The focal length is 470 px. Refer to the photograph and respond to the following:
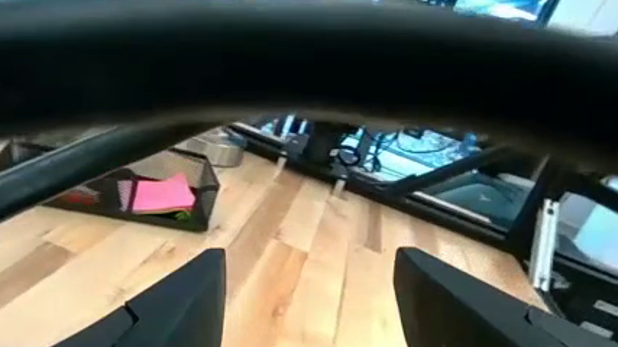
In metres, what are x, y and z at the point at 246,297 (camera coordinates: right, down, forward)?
(-0.055, 0.109, 0.405)

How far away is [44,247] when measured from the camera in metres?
0.363

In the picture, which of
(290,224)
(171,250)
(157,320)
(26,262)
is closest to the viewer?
(157,320)

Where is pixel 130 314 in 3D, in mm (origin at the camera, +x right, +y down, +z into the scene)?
(-27, 22, 69)

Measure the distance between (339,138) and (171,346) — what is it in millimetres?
761

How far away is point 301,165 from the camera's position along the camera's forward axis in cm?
80.2

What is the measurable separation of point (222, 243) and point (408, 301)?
1.320 ft

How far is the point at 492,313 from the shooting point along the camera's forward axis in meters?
0.074

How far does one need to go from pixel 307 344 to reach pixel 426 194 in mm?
545

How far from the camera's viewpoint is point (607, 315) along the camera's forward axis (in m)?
0.806

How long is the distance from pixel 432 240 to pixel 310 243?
25.0 centimetres

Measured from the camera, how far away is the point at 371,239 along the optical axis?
64.2cm

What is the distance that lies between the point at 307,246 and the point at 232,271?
13.2 centimetres

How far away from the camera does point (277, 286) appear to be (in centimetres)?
44.0

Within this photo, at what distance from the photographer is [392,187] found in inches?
32.35

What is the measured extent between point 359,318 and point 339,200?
1.056 feet

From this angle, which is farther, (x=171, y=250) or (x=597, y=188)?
(x=597, y=188)

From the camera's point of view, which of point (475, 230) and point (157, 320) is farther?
point (475, 230)

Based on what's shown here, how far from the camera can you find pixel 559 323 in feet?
0.233

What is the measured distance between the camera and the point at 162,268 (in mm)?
399

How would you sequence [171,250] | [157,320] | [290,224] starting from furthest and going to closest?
[290,224], [171,250], [157,320]

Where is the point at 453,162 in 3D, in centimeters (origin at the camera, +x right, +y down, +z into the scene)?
(23.2, -1.7, 78.1)

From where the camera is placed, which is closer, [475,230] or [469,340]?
[469,340]
